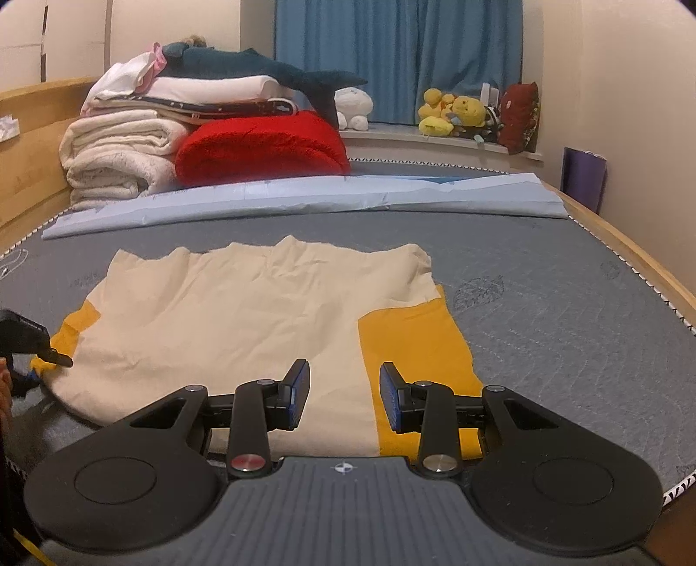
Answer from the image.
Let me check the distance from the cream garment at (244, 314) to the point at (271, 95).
About 100.1 centimetres.
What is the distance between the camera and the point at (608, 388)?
About 32.2 centimetres.
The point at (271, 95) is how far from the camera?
About 101.2 centimetres.
